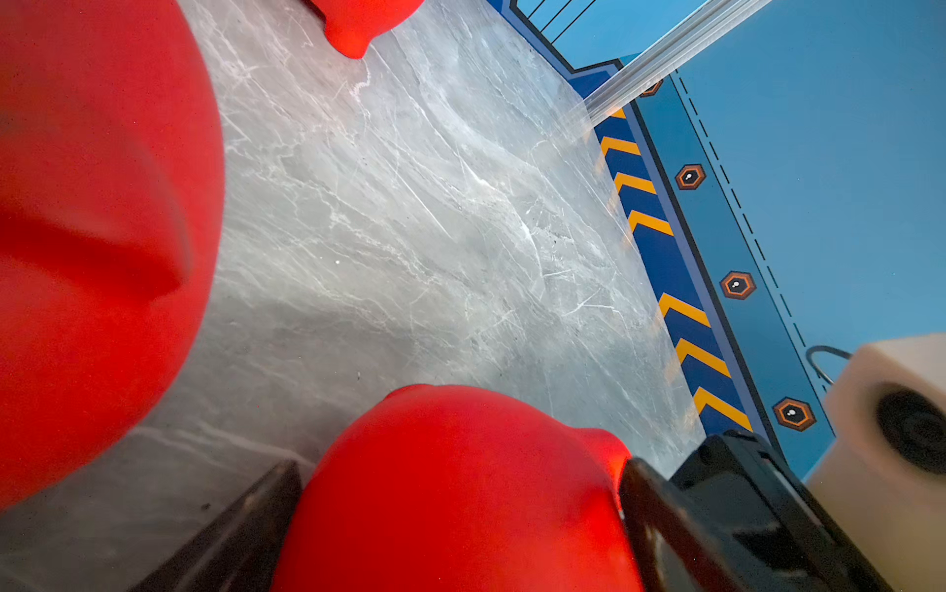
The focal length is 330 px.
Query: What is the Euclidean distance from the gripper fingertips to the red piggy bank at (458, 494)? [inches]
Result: 1.0 inches.
